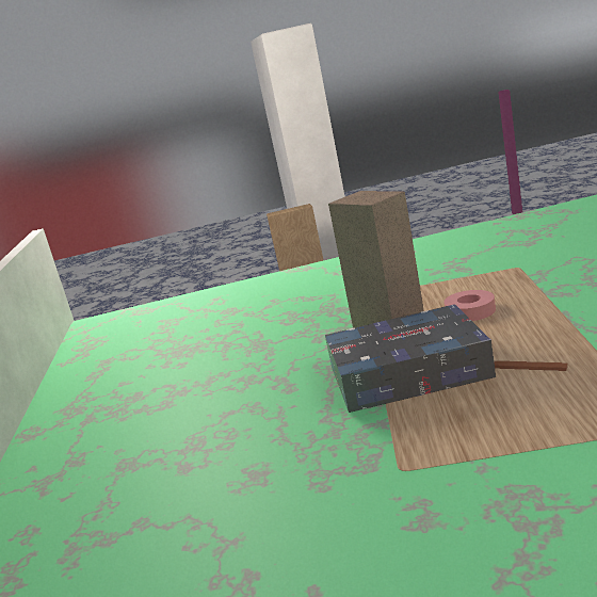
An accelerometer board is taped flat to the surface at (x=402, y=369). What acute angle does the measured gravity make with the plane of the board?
0 degrees
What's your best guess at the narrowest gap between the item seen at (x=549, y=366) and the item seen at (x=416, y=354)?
5 mm
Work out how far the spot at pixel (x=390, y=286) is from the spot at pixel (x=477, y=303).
134 mm
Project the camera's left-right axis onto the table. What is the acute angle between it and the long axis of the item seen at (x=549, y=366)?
28 degrees
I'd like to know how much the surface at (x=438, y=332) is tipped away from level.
0 degrees
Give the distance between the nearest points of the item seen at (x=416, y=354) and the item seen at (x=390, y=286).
24 mm
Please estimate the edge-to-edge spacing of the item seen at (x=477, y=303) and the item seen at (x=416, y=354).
52 mm
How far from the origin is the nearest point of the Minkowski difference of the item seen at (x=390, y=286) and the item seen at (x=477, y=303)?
37 mm
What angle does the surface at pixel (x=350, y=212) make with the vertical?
0 degrees
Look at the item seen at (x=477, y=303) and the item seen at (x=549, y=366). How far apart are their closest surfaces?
136 mm
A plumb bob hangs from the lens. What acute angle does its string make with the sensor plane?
19 degrees
